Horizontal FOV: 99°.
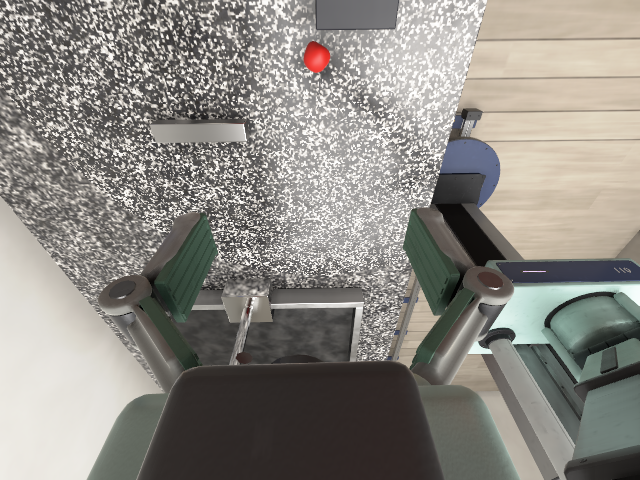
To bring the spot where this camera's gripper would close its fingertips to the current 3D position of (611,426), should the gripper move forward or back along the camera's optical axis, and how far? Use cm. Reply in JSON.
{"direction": "forward", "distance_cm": 10.5}

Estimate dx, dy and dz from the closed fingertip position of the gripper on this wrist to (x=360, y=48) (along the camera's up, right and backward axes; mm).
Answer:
(271, 63, -256)

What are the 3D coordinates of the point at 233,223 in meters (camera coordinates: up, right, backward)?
(0.035, -0.184, -0.578)

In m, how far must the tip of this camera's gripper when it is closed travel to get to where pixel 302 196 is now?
0.41

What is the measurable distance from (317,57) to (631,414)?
512mm

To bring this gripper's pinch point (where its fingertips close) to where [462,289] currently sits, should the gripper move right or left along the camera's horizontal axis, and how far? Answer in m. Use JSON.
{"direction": "right", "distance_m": 0.052}

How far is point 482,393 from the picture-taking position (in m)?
3.20

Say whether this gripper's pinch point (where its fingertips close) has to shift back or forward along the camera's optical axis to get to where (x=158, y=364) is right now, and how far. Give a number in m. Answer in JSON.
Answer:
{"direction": "back", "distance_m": 0.058}

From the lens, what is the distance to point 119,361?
1.31 metres

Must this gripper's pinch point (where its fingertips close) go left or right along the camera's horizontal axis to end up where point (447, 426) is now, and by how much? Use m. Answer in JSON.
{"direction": "right", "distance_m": 0.027}

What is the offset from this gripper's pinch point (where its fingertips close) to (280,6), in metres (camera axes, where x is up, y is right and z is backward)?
(0.306, -0.048, -0.227)

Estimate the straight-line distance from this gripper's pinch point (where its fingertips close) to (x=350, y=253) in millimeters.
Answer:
506

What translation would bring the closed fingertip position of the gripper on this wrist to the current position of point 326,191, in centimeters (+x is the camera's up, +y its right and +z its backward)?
(9.0, 1.8, -39.8)

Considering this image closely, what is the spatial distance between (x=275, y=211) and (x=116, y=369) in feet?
4.35

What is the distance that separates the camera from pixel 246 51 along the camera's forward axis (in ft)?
1.29

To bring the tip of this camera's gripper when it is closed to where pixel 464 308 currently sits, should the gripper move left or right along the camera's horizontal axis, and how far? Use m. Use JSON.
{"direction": "right", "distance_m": 0.050}

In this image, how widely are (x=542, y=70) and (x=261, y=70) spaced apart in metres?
1.43

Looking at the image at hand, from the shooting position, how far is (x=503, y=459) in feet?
0.15

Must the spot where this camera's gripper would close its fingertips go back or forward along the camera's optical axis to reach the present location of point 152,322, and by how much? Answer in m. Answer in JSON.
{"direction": "back", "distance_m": 0.055}

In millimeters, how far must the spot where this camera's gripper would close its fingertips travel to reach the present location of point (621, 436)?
305
